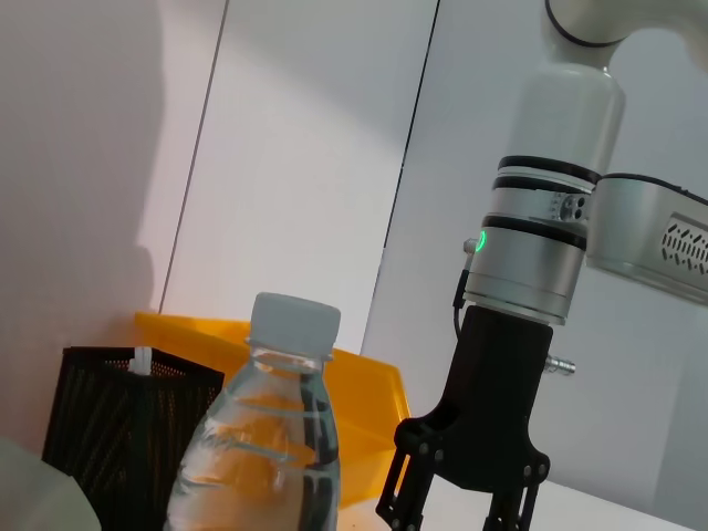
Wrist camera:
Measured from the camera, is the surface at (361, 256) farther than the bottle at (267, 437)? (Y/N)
Y
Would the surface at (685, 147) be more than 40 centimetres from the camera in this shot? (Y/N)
Y
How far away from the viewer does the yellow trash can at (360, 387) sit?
58.6 centimetres
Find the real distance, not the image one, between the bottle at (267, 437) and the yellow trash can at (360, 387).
36.5 centimetres
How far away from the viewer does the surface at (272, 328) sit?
23.4 centimetres
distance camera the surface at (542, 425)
84.1 centimetres
